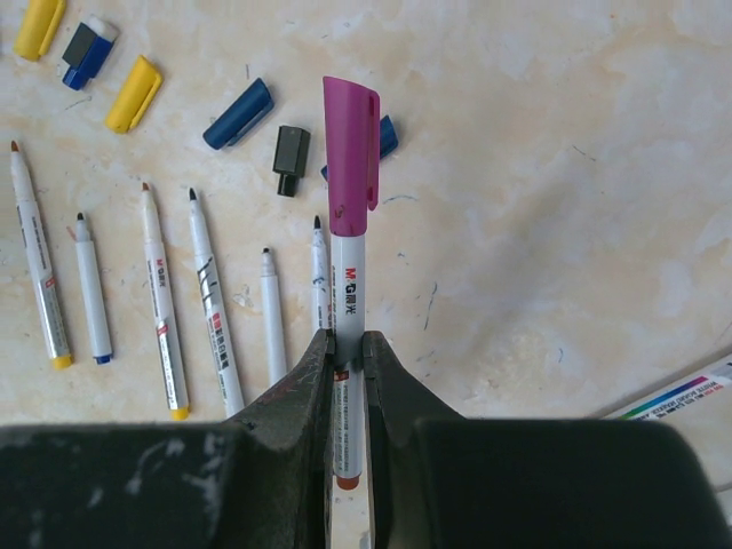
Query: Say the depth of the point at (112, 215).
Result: 25.5 centimeters
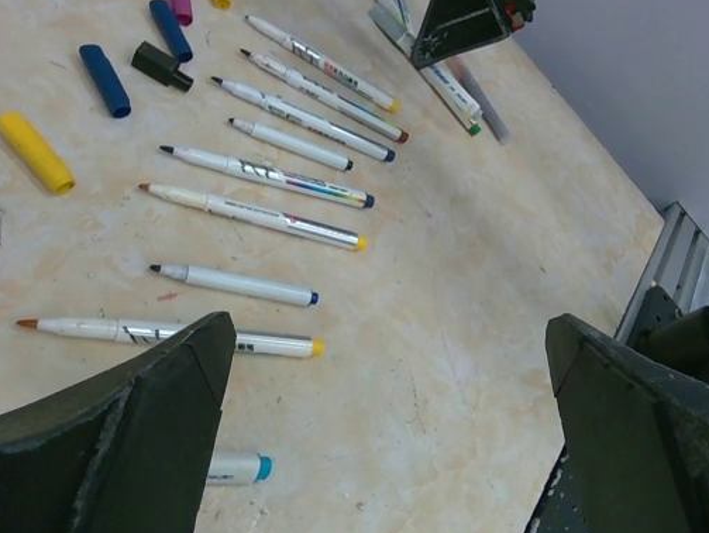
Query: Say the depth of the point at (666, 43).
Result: 61.0 centimeters
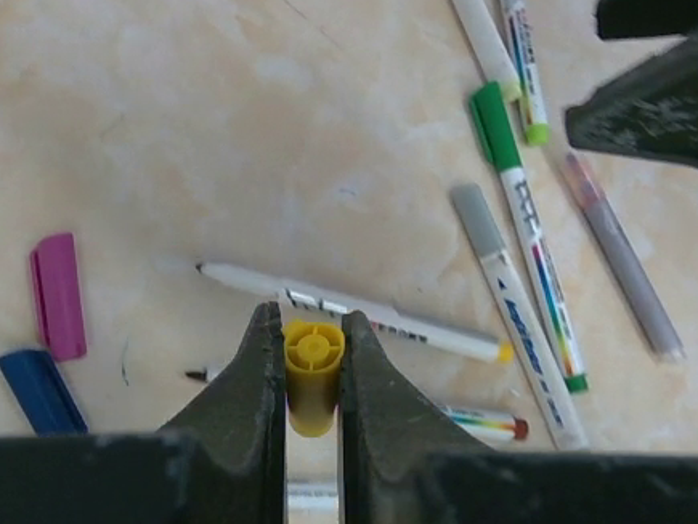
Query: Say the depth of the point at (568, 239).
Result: 29.4 centimeters
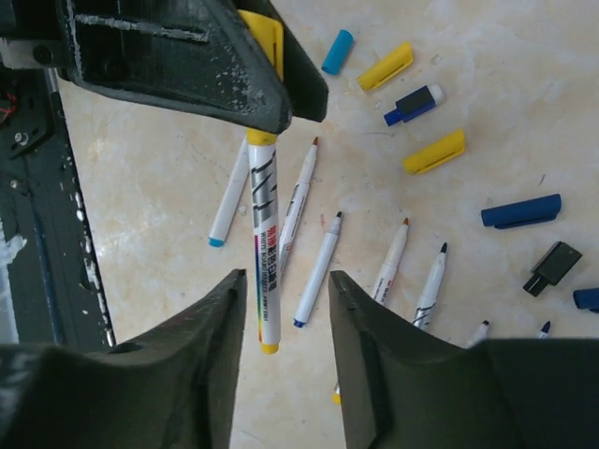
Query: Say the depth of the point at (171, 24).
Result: 11.6 centimeters
